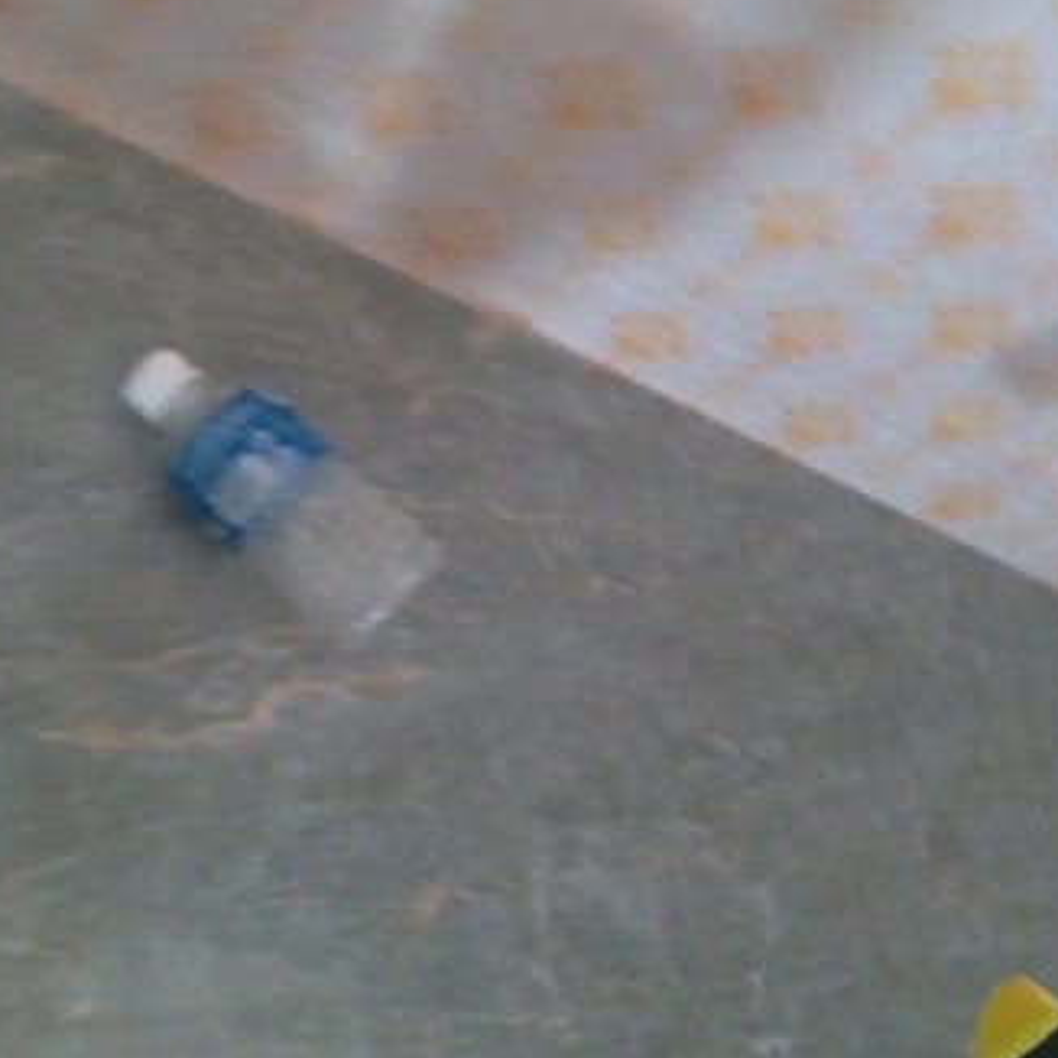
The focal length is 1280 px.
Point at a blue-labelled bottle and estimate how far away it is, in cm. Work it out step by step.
Location: (261, 478)
Opposite edges: (139, 363), (396, 606)
Size in pixels = sqrt((396 - 139)**2 + (606 - 363)**2) = 354 px
Physical size ~ 16.1 cm
Distance = focal length * physical size / size in pixels = 1280 * 16.1 / 354 = 58.2 cm
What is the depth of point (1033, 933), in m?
0.776
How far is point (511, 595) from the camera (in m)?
0.673
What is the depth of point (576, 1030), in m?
0.574
